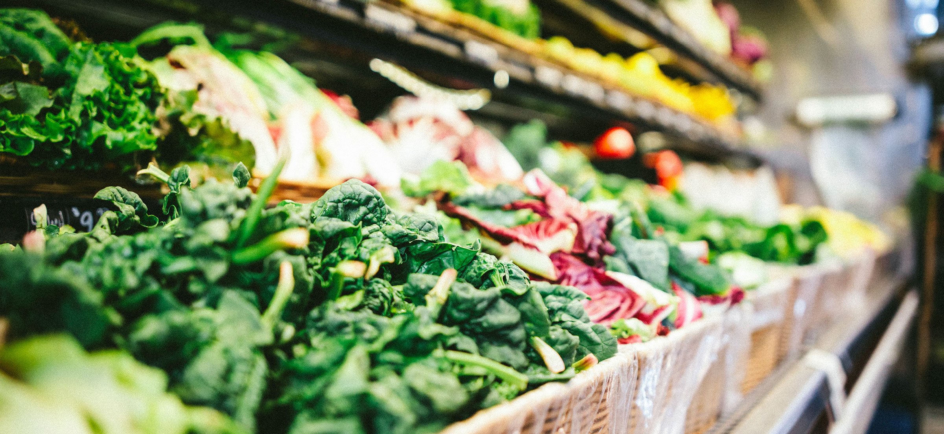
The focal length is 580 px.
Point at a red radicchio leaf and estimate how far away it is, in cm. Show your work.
Pixel: (484, 225)
Edge pixels: (439, 203), (536, 249)
Apparent span = √((536 − 439)² + (249 − 203)²) = 107 px
Actual span ≈ 11.9 cm
Depth = focal length × actual span ÷ apparent span = 580 × 11.9 ÷ 107 = 64.5 cm
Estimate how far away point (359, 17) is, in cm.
81.7
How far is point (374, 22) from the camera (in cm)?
83.5
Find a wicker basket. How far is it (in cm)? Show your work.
Pixel: (767, 329)
Edge pixels: (747, 392), (781, 277)
Apparent span = √((781 − 747)² + (392 − 277)²) = 120 px
Actual span ≈ 18.8 cm
Depth = focal length × actual span ÷ apparent span = 580 × 18.8 ÷ 120 = 90.9 cm
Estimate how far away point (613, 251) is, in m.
0.693
